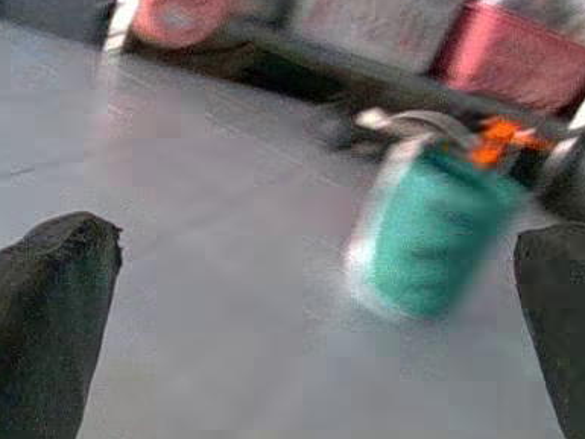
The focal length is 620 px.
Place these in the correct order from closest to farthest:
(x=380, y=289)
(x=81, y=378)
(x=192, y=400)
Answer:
(x=81, y=378)
(x=192, y=400)
(x=380, y=289)

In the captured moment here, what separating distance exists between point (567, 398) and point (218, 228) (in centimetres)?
33.8

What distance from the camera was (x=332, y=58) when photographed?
85.4 centimetres

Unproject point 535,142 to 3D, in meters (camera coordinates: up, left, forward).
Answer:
(0.095, -0.295, 0.764)

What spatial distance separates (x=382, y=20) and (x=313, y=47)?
101mm

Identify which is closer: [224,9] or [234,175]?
[234,175]

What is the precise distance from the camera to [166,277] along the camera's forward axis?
33.9cm

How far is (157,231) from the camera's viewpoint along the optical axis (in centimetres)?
38.1

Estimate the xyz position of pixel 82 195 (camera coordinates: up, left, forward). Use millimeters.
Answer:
(16, 136, 386)

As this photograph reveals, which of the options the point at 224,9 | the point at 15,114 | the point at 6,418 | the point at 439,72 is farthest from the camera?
the point at 439,72

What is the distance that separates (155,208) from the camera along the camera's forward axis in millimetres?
408

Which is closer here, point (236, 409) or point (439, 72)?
point (236, 409)

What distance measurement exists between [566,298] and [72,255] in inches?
2.73

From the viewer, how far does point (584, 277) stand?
0.279 ft

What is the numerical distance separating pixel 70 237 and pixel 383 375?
27.6 centimetres

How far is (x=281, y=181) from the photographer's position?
0.55 m

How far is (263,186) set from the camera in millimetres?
518

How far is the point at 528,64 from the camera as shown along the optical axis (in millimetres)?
942

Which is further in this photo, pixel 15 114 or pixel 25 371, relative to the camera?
pixel 15 114

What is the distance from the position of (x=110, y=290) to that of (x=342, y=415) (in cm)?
21.5

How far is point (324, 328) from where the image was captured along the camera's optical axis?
357mm

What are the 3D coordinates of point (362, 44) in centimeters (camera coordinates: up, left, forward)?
(24.4, -9.6, 85.5)

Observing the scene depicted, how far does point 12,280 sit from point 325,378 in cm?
25.9
